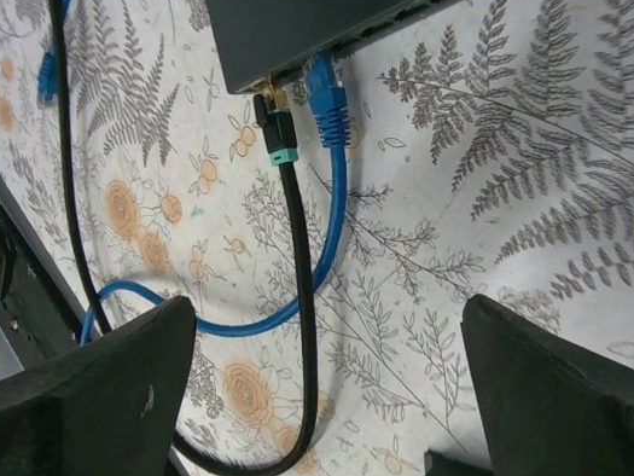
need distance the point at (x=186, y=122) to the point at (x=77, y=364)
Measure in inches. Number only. 8.3
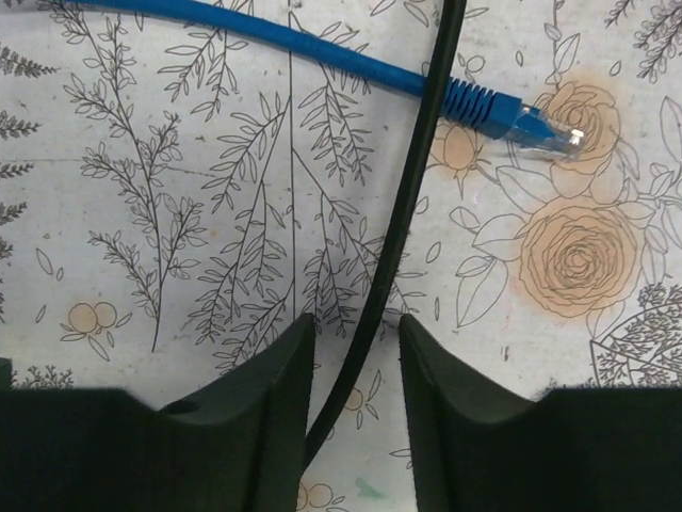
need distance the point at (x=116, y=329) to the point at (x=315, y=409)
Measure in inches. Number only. 2.8
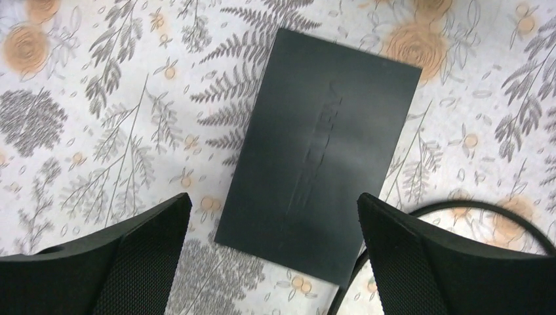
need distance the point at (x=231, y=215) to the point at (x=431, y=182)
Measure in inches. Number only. 5.9
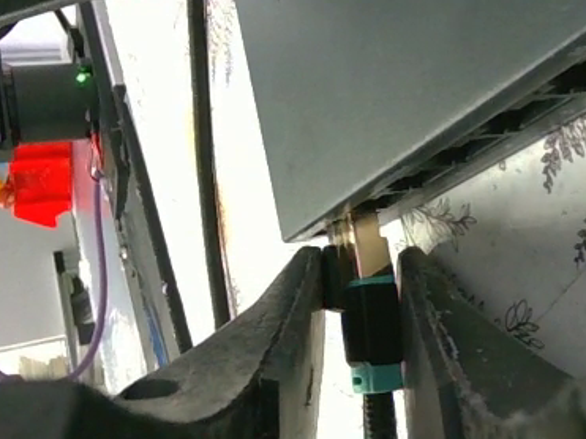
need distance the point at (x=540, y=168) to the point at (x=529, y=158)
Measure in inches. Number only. 0.1
